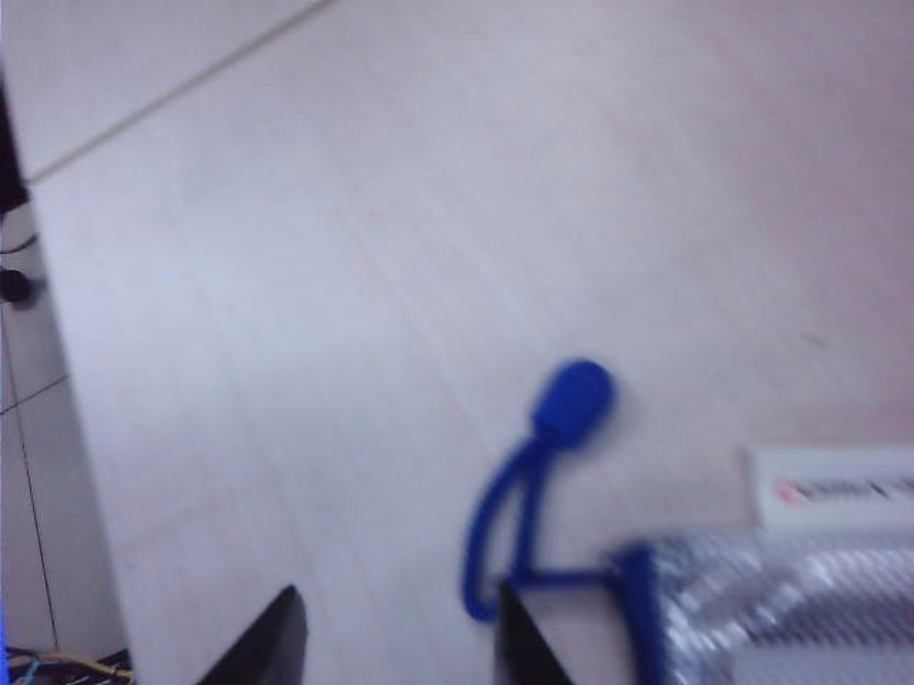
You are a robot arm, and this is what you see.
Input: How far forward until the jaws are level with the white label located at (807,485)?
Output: 1.5in
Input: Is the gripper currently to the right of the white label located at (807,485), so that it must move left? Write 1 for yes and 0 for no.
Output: 0
